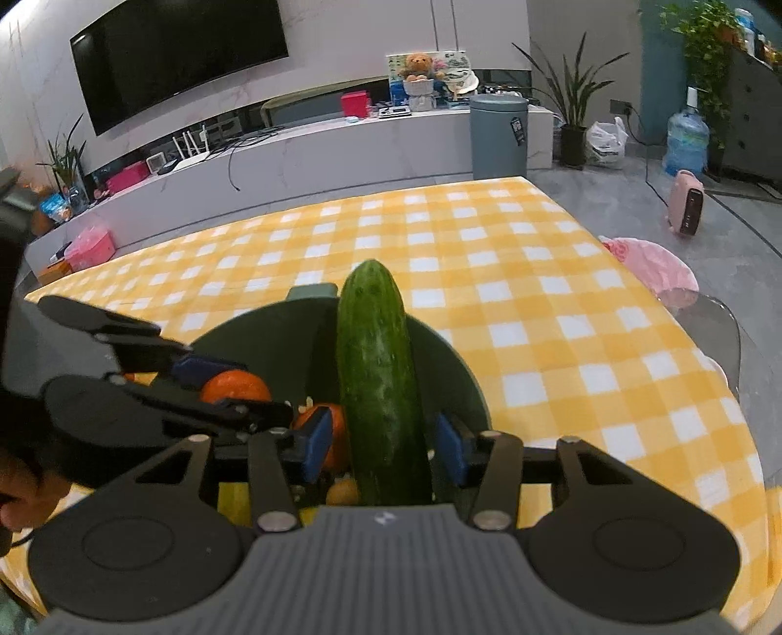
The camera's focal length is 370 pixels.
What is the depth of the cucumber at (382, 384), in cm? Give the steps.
True size ≈ 3.8 cm
Opposite edges: (339, 391), (416, 379)
Size in pixels = √((416 − 339)² + (391 − 379)²) = 78 px
Distance = focal length × true size ÷ size in pixels = 370 × 3.8 ÷ 78 = 18.0 cm
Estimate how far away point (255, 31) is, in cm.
119.8
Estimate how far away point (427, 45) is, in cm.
139.4
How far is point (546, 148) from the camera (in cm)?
151.4
